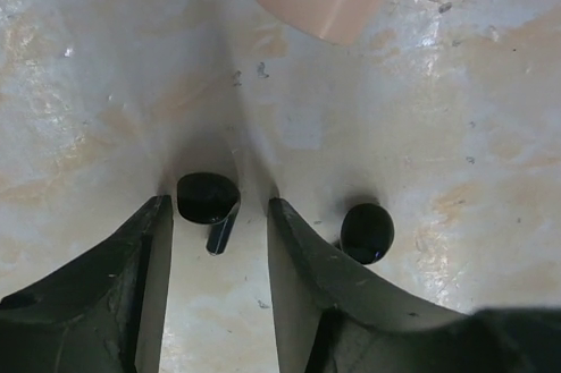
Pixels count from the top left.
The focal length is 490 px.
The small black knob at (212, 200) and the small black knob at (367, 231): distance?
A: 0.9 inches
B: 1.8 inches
B
